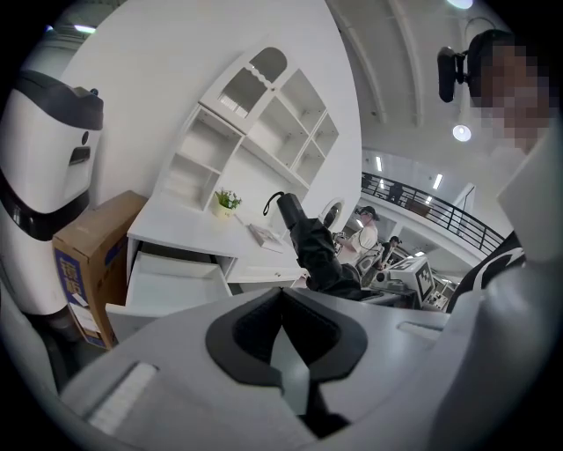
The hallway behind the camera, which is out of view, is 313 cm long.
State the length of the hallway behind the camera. 313 cm
How much greater is the camera distance to point [182, 274] than to the drawer at [171, 286]? Report lengths in centimetres. 7.1 cm.
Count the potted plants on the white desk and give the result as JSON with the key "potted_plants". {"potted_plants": 1}
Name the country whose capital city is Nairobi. Kenya
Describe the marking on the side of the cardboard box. The side of the cardboard box has a blue printed panel with lighter markings on it.
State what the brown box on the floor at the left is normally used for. A cardboard box is normally used for packing, storing or shipping items.
